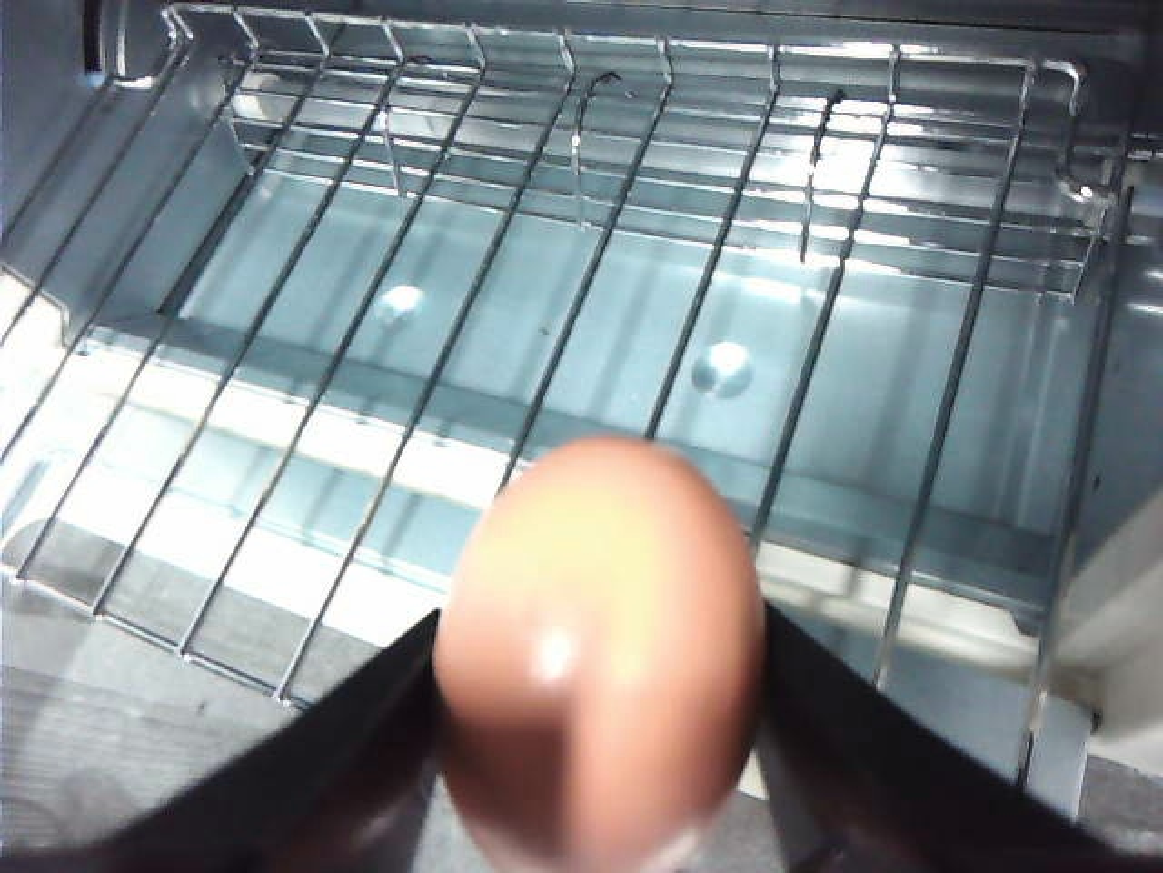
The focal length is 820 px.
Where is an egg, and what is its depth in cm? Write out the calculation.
Position in the image: (600, 637)
Edge pixels: (435, 654), (760, 654)
Span in the image = 760 - 435 = 325 px
Real span ≈ 3.9 cm
Depth = focal length * real span / span in the image = 820 * 3.9 / 325 = 9.8 cm
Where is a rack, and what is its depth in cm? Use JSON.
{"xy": [931, 164], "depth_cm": 22.4}
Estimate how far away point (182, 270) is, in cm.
28.5
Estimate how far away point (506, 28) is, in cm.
23.2
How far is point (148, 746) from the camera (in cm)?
22.9
